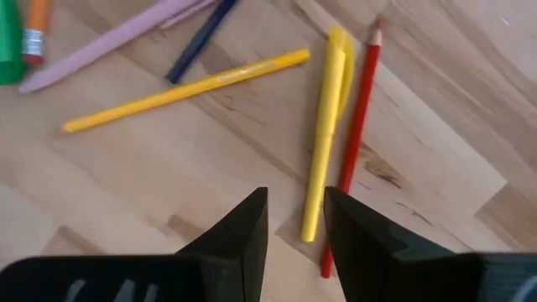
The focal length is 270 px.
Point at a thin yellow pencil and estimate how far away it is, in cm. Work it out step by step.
Position in the image: (189, 89)
Edge pixels: (62, 128), (309, 53)
Size in pixels = √((309 − 62)² + (128 − 53)²) = 258 px
Physical size ≈ 16.2 cm
Depth = focal length × physical size / size in pixels = 270 × 16.2 / 258 = 17.0 cm
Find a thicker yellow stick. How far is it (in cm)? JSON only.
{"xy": [325, 133], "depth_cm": 16.8}
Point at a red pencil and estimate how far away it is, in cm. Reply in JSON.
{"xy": [357, 126], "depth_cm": 17.5}
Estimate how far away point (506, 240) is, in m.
0.197
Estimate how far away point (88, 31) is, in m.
0.161
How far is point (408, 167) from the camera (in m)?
0.183
